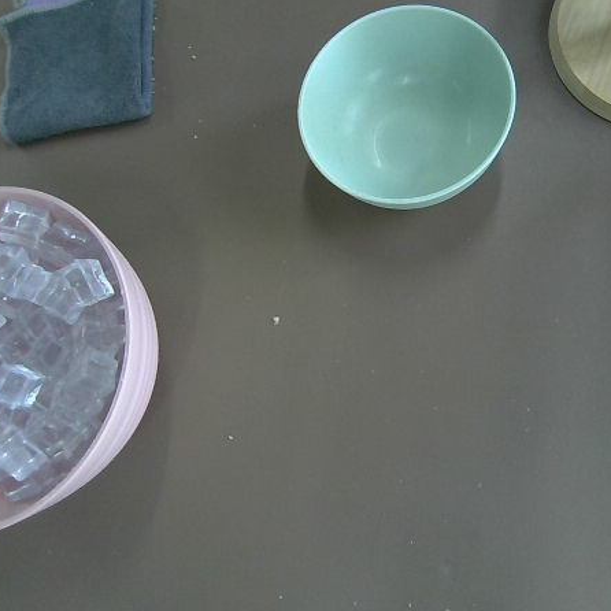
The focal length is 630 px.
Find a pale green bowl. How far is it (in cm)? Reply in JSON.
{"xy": [408, 97], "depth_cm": 43.7}
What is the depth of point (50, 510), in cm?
42.7
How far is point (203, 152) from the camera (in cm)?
47.2
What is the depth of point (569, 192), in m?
0.42
